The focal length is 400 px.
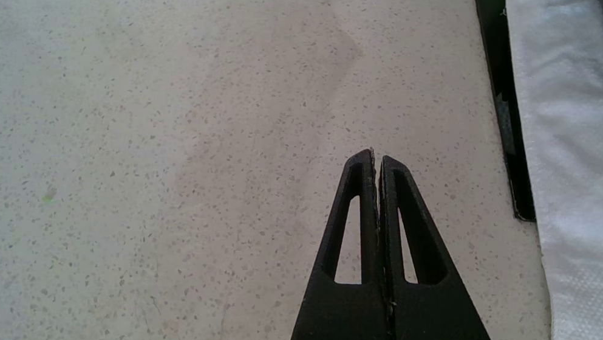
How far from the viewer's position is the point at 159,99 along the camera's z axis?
0.320m

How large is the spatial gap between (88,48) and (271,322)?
0.918ft

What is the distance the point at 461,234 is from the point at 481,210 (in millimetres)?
25

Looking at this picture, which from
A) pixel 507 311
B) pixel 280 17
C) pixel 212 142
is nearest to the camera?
pixel 507 311

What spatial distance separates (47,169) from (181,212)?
0.106m

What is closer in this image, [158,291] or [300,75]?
[158,291]

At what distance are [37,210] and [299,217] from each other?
175mm

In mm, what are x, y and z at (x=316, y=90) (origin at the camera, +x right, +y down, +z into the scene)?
(12, -63, 319)

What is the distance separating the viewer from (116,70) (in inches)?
13.34

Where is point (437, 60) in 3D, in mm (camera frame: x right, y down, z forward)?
(117, -94, 332)

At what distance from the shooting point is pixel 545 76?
0.314 meters

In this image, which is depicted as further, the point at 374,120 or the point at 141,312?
the point at 374,120

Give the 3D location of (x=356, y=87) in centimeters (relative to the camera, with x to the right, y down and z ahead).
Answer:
(4.5, -6.6, 31.9)

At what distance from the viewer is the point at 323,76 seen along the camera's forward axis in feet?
1.074

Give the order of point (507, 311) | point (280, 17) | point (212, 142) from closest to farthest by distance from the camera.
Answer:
point (507, 311), point (212, 142), point (280, 17)

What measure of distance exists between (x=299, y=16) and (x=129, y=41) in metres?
0.149

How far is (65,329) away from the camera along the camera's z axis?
0.776ft

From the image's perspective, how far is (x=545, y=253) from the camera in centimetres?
24.4

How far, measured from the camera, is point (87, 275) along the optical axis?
252 mm

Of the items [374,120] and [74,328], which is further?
[374,120]

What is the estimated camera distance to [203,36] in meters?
0.356

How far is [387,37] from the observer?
13.71 inches

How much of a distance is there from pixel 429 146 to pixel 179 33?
236 millimetres
